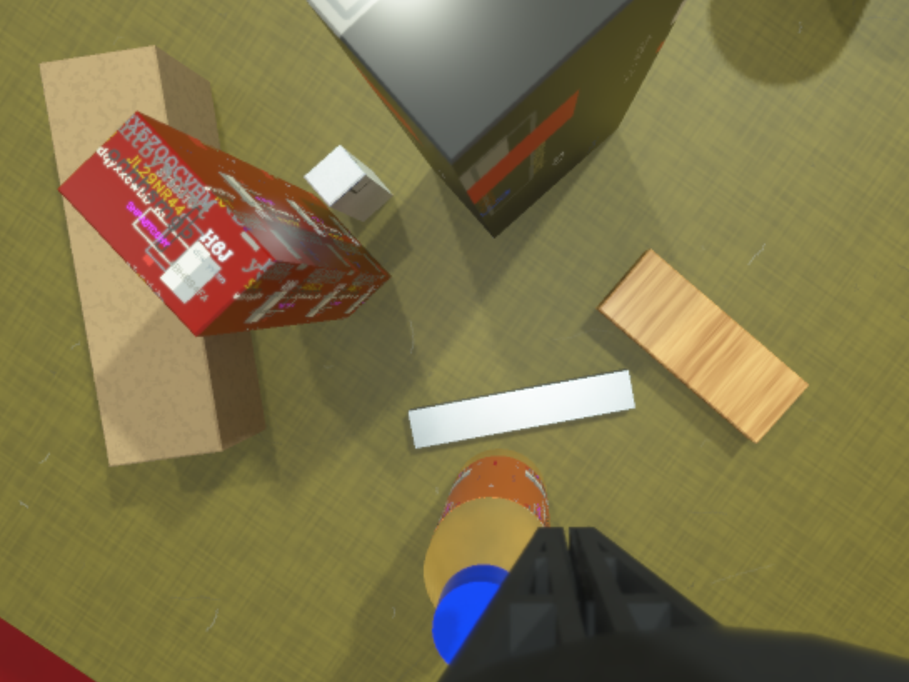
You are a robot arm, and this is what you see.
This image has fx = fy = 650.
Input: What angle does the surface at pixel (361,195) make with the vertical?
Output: 0 deg
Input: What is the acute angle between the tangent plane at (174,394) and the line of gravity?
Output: 90 deg
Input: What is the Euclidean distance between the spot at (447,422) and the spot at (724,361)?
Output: 13.8 centimetres
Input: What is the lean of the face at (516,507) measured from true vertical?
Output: 1 deg
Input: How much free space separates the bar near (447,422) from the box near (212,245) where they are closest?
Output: 5.6 centimetres
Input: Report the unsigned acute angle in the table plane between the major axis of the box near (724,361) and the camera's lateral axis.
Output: 40 deg
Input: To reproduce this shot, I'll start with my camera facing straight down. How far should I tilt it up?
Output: 8 deg
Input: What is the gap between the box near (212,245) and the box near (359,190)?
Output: 0.8 centimetres
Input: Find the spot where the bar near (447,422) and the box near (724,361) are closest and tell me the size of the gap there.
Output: 1.3 centimetres
